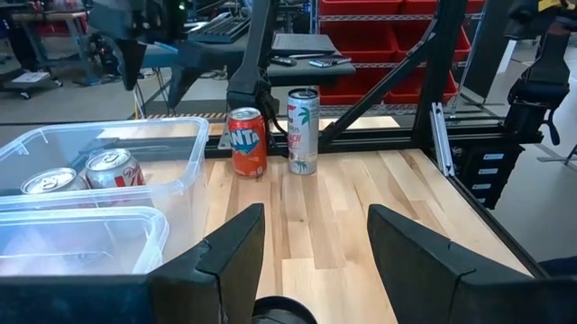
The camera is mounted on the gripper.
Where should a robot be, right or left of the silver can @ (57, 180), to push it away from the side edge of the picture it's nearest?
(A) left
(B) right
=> (A)
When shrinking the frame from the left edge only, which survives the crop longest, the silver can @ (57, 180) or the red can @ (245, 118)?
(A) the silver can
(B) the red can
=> (B)
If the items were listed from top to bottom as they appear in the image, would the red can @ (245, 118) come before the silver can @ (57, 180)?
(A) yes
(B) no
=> (A)
